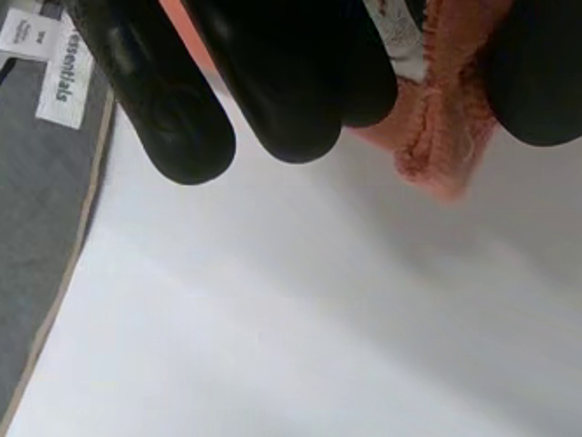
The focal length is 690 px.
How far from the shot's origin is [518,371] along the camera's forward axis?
0.19m

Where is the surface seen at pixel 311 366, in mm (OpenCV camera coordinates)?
(8, 48, 232)

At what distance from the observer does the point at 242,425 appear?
0.813 ft

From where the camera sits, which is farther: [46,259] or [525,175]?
[46,259]

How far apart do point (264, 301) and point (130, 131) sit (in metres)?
0.09

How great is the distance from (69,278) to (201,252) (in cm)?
7.1

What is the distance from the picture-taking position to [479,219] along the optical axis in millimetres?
198

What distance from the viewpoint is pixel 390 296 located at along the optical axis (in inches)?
8.47

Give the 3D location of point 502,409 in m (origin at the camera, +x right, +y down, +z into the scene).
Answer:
(0.061, 0.055, 0.197)

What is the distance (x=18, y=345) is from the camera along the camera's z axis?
30.9 centimetres

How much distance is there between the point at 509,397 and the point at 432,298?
0.117ft

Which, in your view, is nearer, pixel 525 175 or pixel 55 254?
pixel 525 175

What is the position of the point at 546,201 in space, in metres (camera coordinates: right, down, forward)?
(0.072, -0.005, 0.186)

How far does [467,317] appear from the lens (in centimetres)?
20.1

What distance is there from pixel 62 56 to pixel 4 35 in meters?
0.02

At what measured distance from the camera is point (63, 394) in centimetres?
30.0

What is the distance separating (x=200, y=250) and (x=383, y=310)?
0.252 ft

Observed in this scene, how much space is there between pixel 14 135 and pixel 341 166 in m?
0.14

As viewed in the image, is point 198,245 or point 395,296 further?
point 198,245

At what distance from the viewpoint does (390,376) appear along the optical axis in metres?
0.22

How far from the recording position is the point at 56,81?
0.28 m
